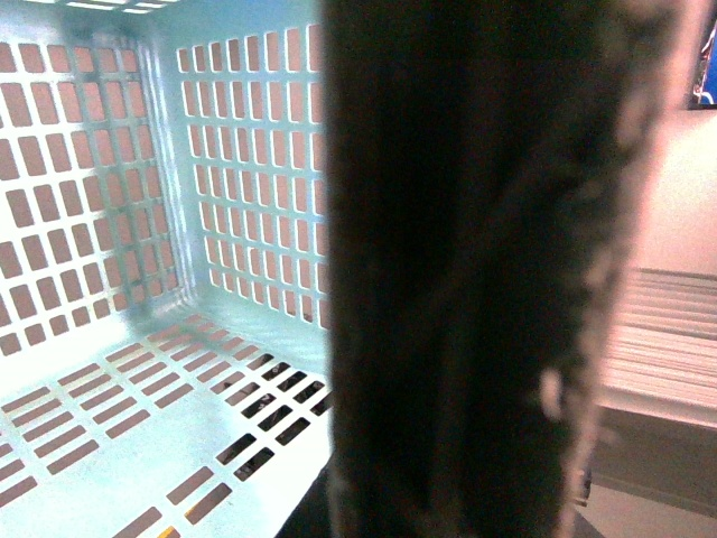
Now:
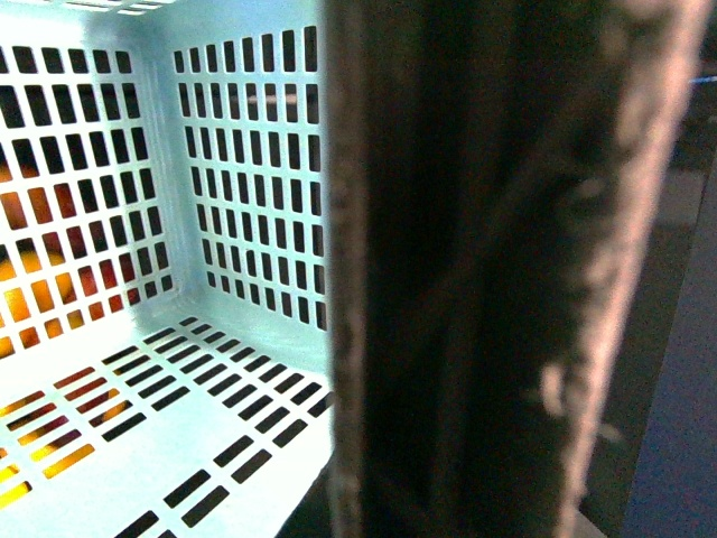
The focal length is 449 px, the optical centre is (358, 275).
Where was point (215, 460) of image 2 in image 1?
[218, 457]
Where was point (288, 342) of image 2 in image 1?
[291, 341]
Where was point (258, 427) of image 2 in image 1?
[261, 425]
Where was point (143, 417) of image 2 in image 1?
[147, 414]
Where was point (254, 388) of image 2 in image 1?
[257, 386]
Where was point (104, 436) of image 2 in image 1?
[108, 433]
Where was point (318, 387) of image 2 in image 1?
[321, 385]
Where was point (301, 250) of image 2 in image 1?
[305, 249]
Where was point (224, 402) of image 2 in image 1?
[227, 400]
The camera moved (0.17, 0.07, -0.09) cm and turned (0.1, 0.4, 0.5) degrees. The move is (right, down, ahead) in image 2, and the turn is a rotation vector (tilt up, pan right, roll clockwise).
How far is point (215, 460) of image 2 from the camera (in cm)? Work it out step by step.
Match in image 1: (218, 457)
Lens distortion: small
Corrected for the turn = (218, 457) rotated by (-0.1, -0.4, -0.5) degrees = (216, 460)
Disparity in x = 216 − 215 = 1 px, too small to triangulate
Depth ≈ 23.2 cm
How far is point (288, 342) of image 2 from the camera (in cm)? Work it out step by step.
Match in image 1: (291, 341)
Lens distortion: small
Corrected for the turn = (291, 341) rotated by (-0.1, -0.4, -0.5) degrees = (288, 342)
Disparity in x = 288 − 288 = 0 px, too small to triangulate
Depth ≈ 30.8 cm
